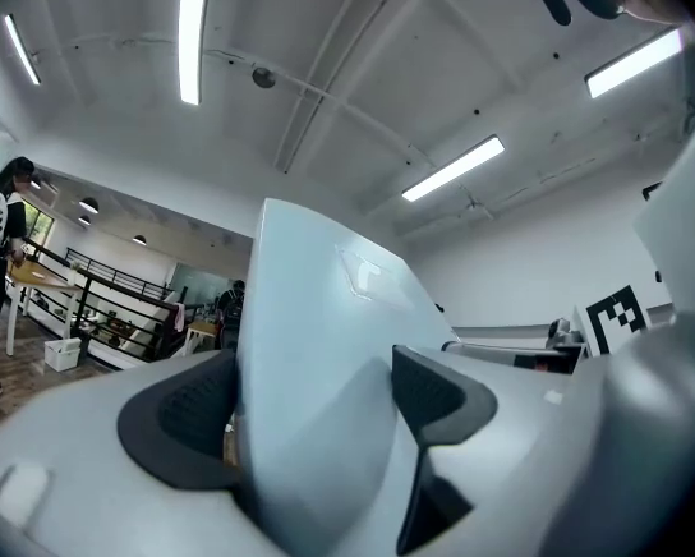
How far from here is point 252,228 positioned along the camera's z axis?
8.241 feet

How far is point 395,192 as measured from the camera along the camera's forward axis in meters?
3.024

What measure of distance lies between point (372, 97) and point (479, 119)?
1.295 metres

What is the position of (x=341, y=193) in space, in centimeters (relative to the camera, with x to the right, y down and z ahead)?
(-8.4, -159.6, 341.0)

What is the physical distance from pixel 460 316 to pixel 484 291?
1.826ft

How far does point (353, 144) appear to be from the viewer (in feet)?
7.675

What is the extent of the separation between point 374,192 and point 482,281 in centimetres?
234.8

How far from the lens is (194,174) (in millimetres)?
2060

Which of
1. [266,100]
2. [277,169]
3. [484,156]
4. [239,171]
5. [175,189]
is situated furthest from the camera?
[277,169]

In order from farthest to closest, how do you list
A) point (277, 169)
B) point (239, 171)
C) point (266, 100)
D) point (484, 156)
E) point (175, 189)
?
point (277, 169) > point (239, 171) > point (175, 189) > point (266, 100) > point (484, 156)

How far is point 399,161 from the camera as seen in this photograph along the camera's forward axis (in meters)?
2.513

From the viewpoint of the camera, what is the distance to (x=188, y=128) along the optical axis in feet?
6.353

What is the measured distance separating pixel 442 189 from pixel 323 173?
1.980 m

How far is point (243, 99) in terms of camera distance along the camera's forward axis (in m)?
1.654

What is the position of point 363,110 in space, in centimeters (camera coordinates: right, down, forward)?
(25.2, -197.7, 181.2)

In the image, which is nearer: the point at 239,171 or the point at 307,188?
the point at 239,171

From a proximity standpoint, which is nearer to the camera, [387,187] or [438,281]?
[387,187]

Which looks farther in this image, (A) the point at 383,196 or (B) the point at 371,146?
(A) the point at 383,196

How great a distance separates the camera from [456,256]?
10.921 ft

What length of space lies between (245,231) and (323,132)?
5.780 feet

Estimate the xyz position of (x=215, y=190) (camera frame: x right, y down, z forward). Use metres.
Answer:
(-1.913, -1.264, 2.234)

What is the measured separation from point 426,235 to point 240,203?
3619mm

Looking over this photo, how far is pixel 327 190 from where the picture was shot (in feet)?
10.717
